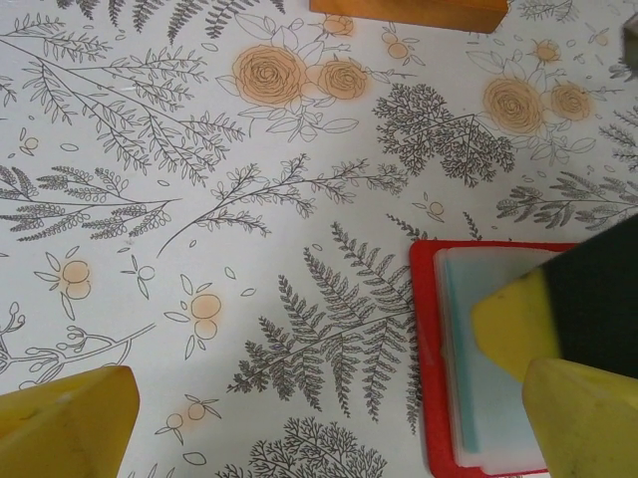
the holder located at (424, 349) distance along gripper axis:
2.7 inches
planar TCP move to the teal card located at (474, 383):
2.6 inches to the right, 2.4 inches down
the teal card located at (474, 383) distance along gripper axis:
2.3 inches
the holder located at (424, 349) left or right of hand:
right
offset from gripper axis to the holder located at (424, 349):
1.8 inches to the right, 2.0 inches down
